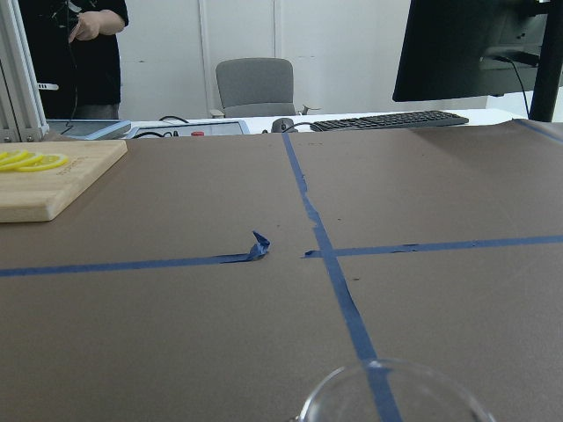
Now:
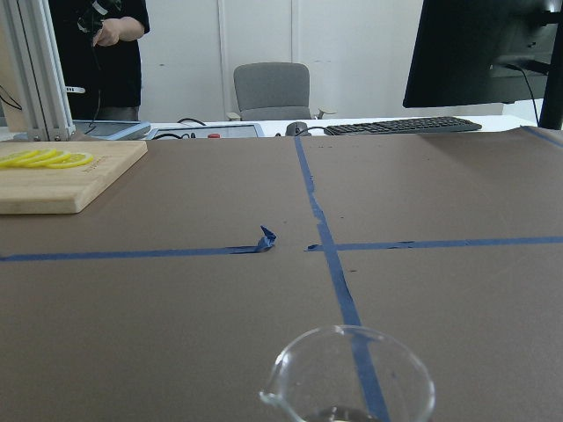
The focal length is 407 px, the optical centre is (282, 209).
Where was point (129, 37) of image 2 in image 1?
[110, 30]
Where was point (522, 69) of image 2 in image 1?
[511, 61]
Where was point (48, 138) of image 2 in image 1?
[20, 139]
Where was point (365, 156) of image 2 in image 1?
[357, 153]
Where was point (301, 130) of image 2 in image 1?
[287, 126]
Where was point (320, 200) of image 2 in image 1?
[314, 200]
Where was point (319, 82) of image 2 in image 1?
[303, 77]
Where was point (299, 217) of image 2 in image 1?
[293, 220]
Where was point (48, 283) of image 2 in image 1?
[16, 303]
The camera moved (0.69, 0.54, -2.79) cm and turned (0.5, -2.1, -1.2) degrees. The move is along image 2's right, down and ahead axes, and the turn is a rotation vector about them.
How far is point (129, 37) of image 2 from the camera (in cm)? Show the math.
Same point in image 1: (110, 30)
Lens distortion: small
With the camera's turn undone = (110, 30) rotated by (-0.5, 2.1, 1.2) degrees = (132, 33)
Shift in y = 33 - 37 = -4 px, too small to triangulate
Depth by eye ≈ 156.9 cm
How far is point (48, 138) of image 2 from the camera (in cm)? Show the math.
Same point in image 1: (20, 139)
Lens distortion: small
With the camera's turn undone = (20, 139) rotated by (-0.5, 2.1, 1.2) degrees = (42, 139)
Shift in x = 42 - 48 = -6 px, too small to triangulate
Depth by eye ≈ 65.0 cm
